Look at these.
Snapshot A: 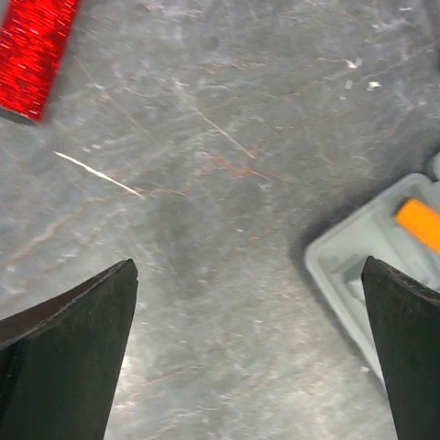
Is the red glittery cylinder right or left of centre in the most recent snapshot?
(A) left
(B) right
A
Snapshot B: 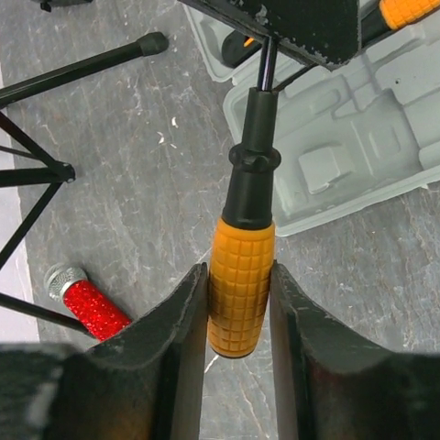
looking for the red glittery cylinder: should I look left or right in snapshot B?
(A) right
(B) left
B
